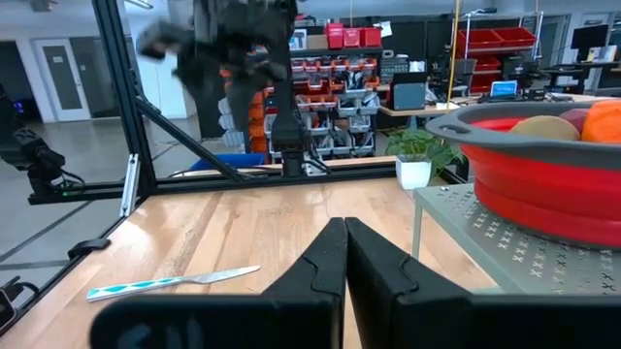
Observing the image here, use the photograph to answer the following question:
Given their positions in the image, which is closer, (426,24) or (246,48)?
(246,48)

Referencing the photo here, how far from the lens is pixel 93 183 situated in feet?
2.664

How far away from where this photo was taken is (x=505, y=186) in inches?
9.00

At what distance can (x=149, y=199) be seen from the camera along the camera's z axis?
75.6cm

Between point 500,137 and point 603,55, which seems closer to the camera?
point 500,137

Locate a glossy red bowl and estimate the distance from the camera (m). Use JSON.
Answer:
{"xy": [543, 189], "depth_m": 0.202}

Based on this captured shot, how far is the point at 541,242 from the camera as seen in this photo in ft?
0.734

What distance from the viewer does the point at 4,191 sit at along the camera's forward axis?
346.7cm

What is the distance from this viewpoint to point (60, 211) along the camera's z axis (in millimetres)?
2903

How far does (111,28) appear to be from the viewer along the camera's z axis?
0.645 m

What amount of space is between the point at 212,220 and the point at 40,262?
2257 millimetres

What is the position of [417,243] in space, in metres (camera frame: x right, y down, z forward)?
(0.120, 0.076, 0.356)

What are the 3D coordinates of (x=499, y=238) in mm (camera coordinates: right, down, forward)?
(139, 46, 232)

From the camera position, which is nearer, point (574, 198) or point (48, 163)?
point (574, 198)

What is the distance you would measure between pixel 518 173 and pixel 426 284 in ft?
0.619

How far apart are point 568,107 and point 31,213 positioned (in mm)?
3857

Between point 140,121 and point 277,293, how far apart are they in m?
0.776

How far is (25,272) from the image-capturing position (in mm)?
2010
